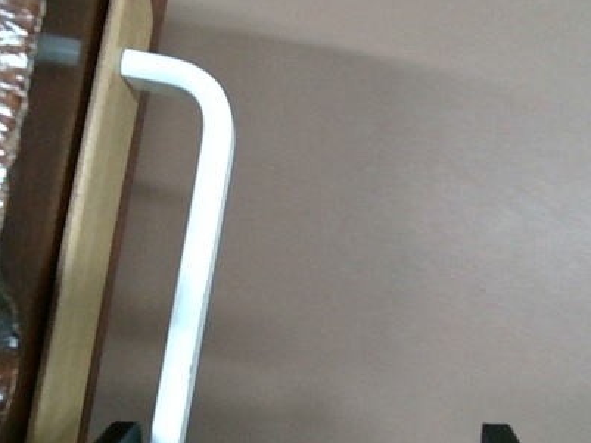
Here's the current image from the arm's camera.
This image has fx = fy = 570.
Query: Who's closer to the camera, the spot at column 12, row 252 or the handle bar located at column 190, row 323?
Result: The spot at column 12, row 252.
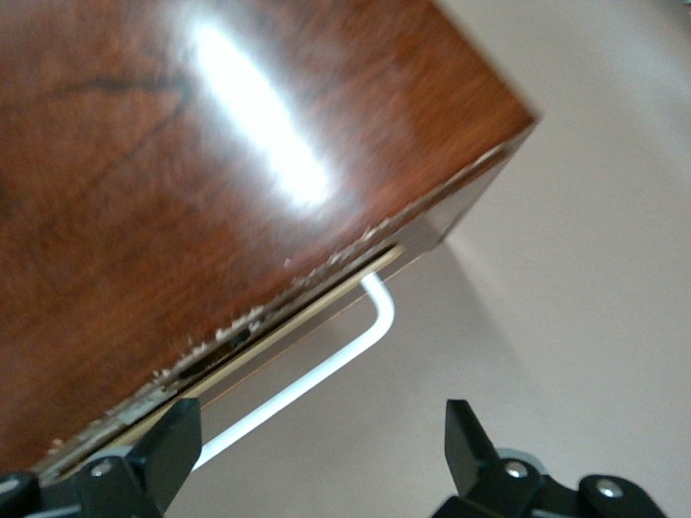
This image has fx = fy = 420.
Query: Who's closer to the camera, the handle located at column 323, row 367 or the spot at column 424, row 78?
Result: The spot at column 424, row 78.
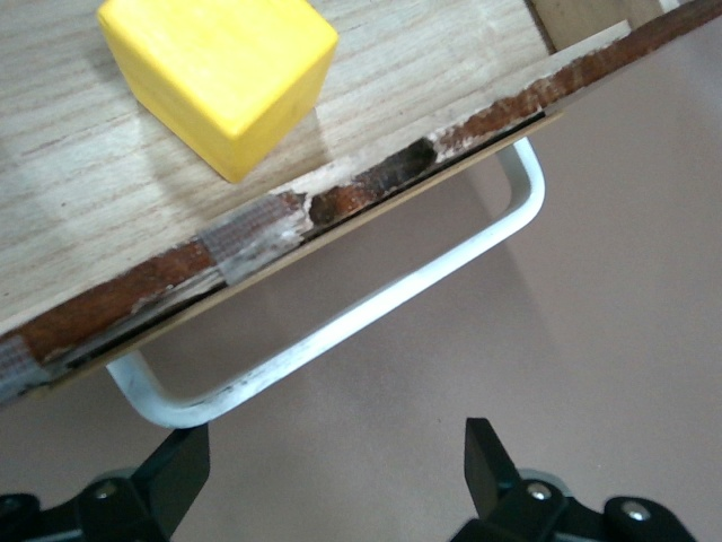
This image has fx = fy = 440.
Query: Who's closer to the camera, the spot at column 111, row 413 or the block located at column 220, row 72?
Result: The block located at column 220, row 72.
